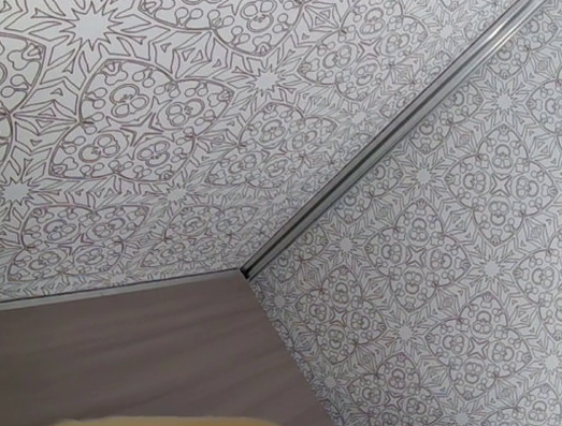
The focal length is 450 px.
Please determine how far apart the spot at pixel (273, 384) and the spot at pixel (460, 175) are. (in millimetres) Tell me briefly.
The spot at pixel (273, 384) and the spot at pixel (460, 175) are 538mm apart.
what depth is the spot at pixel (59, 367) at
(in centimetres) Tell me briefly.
In camera coordinates, the spot at pixel (59, 367) has a depth of 55.9cm.
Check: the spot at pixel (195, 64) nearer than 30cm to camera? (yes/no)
No.
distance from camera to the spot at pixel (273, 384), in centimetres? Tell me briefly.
The distance from the camera to the spot at pixel (273, 384) is 84.8cm.
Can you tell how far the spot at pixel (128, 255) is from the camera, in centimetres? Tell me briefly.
From the viewpoint of this photo, the spot at pixel (128, 255) is 67.6cm away.
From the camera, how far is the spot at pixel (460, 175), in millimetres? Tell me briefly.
Relative to the camera, the spot at pixel (460, 175) sits at a depth of 773mm.
